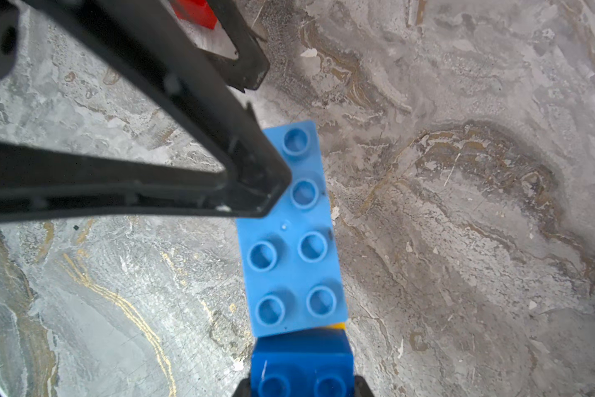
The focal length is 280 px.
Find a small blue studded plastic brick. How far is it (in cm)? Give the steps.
Position in the image: (287, 245)
Edge pixels: (238, 236), (331, 221)
Span in the image = √((331 − 238)² + (236 − 221)²) = 94 px
Physical span ≈ 3.1 cm
Depth = focal length × physical span ÷ span in the image = 280 × 3.1 ÷ 94 = 9.2 cm
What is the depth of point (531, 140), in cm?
20.9
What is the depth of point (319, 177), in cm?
9.3
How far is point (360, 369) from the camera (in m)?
0.203
